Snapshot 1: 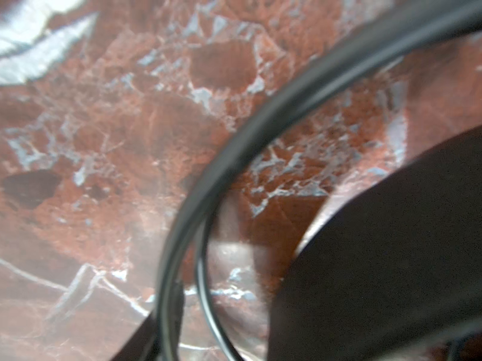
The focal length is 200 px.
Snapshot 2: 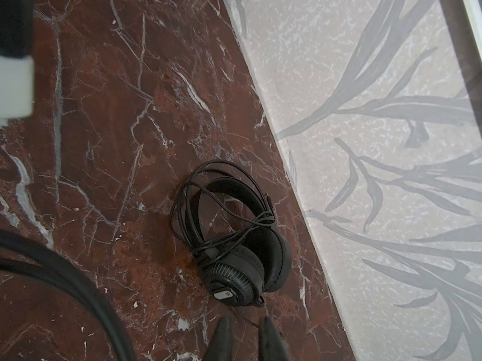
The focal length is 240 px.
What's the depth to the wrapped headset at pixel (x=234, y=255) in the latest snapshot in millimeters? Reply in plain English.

Close to 337 mm.

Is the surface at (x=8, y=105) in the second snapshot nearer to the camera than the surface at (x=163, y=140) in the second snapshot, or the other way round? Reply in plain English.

The surface at (x=8, y=105) in the second snapshot is the nearer one.

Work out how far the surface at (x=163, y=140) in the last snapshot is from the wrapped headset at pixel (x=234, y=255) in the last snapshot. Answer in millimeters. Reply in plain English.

211 mm

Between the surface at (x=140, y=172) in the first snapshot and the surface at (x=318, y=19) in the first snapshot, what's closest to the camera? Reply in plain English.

The closer one is the surface at (x=318, y=19) in the first snapshot.

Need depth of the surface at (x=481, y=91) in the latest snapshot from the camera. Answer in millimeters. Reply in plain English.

The surface at (x=481, y=91) in the latest snapshot sits about 382 mm away.

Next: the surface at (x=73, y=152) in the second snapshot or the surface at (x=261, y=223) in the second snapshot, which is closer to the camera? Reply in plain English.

That's the surface at (x=73, y=152) in the second snapshot.

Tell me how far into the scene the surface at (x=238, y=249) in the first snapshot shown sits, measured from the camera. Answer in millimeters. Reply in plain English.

Its depth is about 89 mm.

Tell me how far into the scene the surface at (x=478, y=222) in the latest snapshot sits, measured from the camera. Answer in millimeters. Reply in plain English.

425 mm from the camera.

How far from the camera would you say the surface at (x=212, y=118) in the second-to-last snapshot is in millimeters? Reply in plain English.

The depth is 68 mm.

